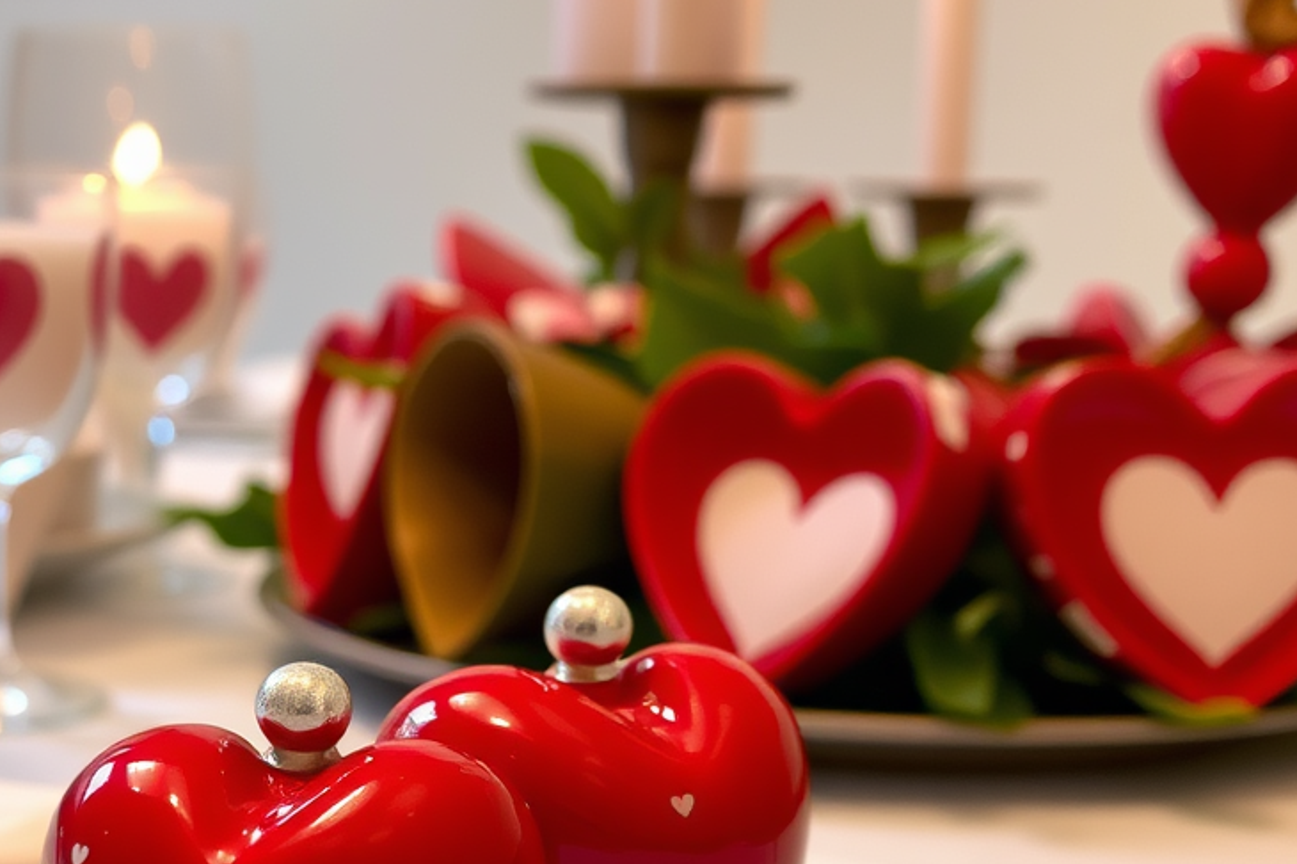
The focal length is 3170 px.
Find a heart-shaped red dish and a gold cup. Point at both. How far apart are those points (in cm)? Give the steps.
Heart-shaped red dish: pixel (802, 504), depth ~ 71.3 cm
Gold cup: pixel (501, 480), depth ~ 76.9 cm
Gap across the image ~ 6.8 cm
Depth gap = 76.9 - 71.3 = 5.6 cm
Distance = sqrt(gap across the image**2 + depth gap**2) = sqrt(6.8**2 + 5.6**2) = 8.8 cm
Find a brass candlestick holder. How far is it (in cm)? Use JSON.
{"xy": [661, 118], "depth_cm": 87.7}
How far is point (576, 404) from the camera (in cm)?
72.2
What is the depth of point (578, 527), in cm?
72.4
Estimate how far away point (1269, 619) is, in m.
0.705
